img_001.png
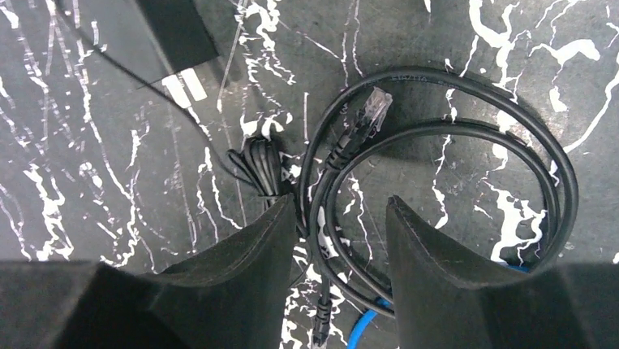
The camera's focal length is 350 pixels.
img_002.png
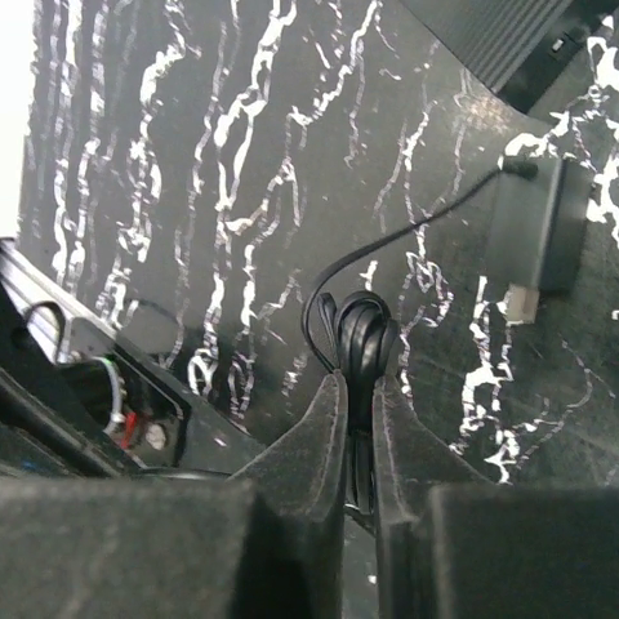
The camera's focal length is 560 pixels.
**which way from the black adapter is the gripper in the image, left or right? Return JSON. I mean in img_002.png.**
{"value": "left"}

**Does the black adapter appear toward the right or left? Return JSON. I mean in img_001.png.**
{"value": "left"}

